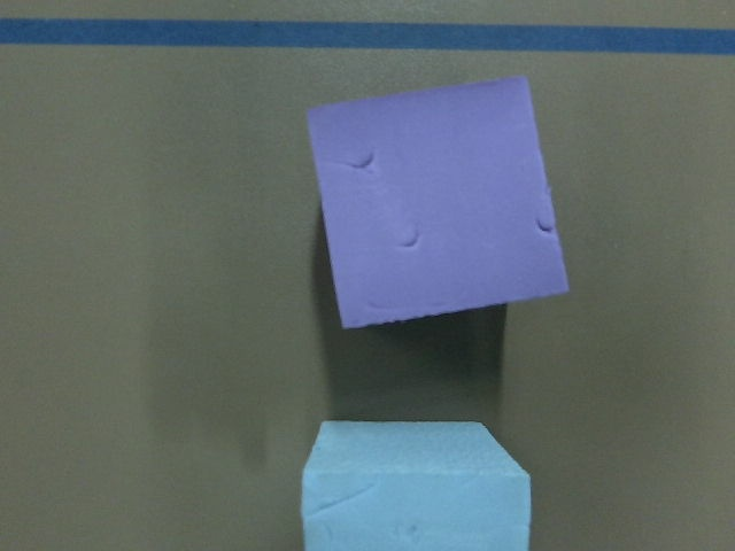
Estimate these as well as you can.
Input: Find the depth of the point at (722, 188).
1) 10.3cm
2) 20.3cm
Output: 2
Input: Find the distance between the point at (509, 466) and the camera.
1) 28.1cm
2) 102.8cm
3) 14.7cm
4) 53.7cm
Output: 3
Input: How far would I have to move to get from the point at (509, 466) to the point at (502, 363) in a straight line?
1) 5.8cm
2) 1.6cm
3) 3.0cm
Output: 1
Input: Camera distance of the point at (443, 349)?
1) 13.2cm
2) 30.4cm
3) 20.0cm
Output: 3
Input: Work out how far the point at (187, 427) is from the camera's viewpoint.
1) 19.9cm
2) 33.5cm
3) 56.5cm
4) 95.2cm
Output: 1
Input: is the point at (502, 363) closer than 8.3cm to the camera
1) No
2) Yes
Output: 1
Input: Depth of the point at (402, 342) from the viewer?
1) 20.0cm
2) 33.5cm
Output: 1
